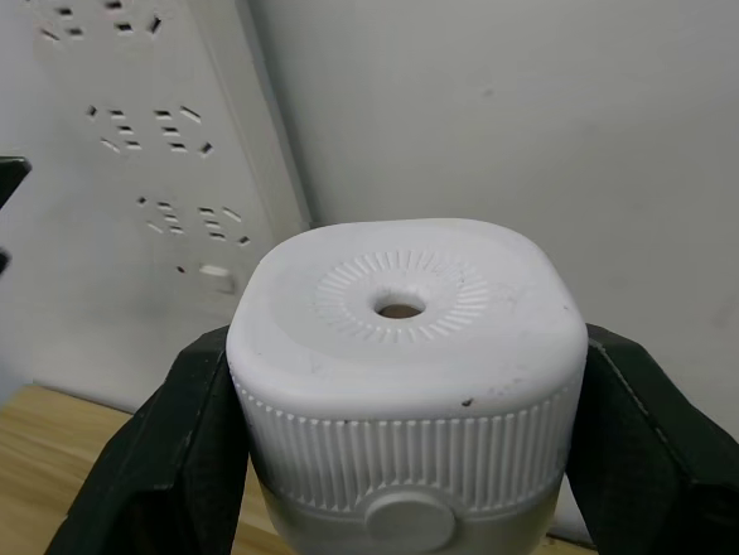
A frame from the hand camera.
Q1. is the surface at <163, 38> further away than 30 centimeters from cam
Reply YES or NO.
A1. NO

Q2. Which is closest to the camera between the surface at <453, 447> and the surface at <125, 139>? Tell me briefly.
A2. The surface at <453, 447> is closer.

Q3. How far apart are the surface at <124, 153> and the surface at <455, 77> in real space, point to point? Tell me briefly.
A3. approx 13.5 centimeters

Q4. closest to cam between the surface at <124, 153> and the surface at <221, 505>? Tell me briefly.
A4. The surface at <221, 505> is closer.

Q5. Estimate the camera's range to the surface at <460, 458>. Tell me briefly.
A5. It's 6.5 centimeters away.

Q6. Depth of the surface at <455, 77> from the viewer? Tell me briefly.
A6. Estimated at 16.7 centimeters.

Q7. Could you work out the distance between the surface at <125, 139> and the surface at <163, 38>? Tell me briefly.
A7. It's about 5.2 centimeters.

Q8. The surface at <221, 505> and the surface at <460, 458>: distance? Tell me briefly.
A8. About 3.4 centimeters, straight-line.

